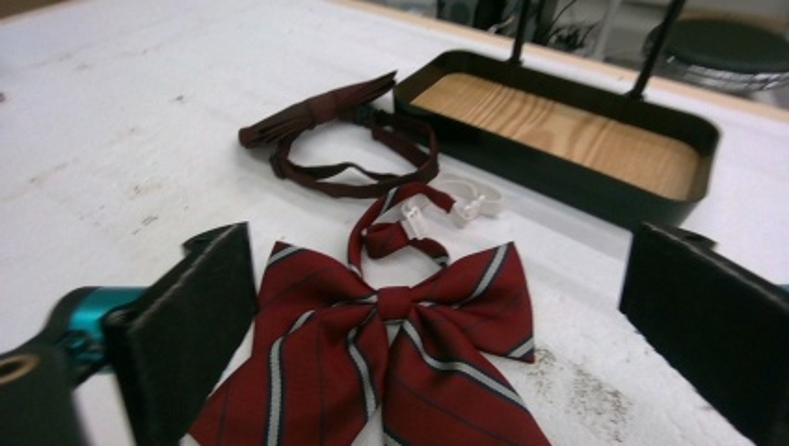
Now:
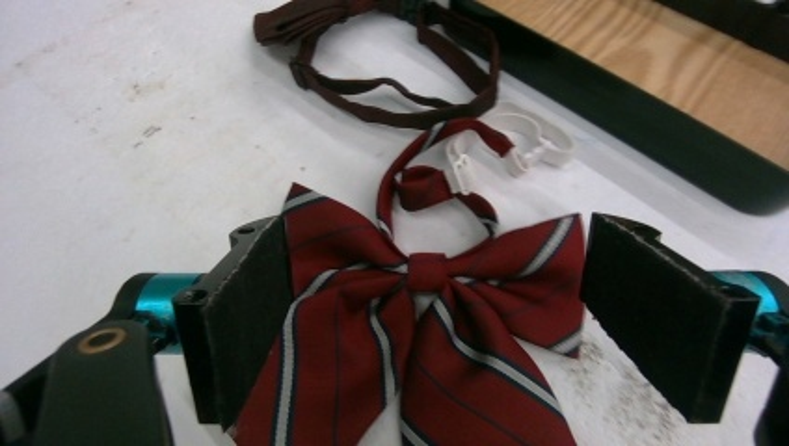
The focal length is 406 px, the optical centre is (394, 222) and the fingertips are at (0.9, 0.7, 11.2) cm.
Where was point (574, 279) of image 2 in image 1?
[519, 295]
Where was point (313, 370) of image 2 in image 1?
[299, 397]
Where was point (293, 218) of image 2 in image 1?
[275, 270]
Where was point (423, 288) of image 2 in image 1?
[393, 315]
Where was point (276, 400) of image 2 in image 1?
[265, 425]
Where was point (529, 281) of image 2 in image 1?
[482, 302]
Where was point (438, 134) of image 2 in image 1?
[393, 197]
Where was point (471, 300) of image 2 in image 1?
[434, 318]
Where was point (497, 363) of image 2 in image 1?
[464, 367]
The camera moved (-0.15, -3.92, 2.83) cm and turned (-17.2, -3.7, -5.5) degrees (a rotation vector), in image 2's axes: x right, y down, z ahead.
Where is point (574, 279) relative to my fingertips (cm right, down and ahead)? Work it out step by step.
Same point in image 1: (519, 295)
Lens distortion: small
Corrected for the turn = (519, 295) rotated by (17.2, 3.7, 5.5) degrees = (545, 186)
Parallax in y = 186 - 279 = -93 px
Pixels from centre = 186 - 222 = -36 px
Depth = (focal length * move down - pixels from centre * move ahead) / parallax = (406 * (-3.92) - (-36) * 2.83) / (-93) = (-1591.52 - (-101.88)) / (-93) = -1489.64 / (-93) = 16.0 cm
Right of the camera = (x - centre x) * depth / focal length = (574 - 394) * 16.0 / 406 = 7.1 cm
Down from the camera = (y - centre y) * depth / focal length = (279 - 222) * 16.0 / 406 = 2.2 cm
Offset = (right, down, depth) - fingertips = (7.1, 2.2, 16.0) - (0.9, 0.7, 11.2) = (6.2, 1.5, 4.8) cm
Between the fingers? no
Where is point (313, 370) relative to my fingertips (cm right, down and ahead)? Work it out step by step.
Same point in image 1: (299, 397)
Lens distortion: small
Corrected for the turn = (299, 397) rotated by (17.2, 3.7, 5.5) degrees = (323, 257)
Parallax in y = 257 - 370 = -113 px
Pixels from centre = 257 - 222 = 35 px
Depth = (focal length * move down - pixels from centre * move ahead) / parallax = (406 * (-3.92) - 35 * 2.83) / (-113) = (-1591.52 - 99.05) / (-113) = -1690.57 / (-113) = 15.0 cm
Right of the camera = (x - centre x) * depth / focal length = (313 - 394) * 15.0 / 406 = -3.0 cm
Down from the camera = (y - centre y) * depth / focal length = (370 - 222) * 15.0 / 406 = 5.5 cm
Offset = (right, down, depth) - fingertips = (-3.0, 5.5, 15.0) - (0.9, 0.7, 11.2) = (-3.9, 4.8, 3.8) cm
Between the fingers? no
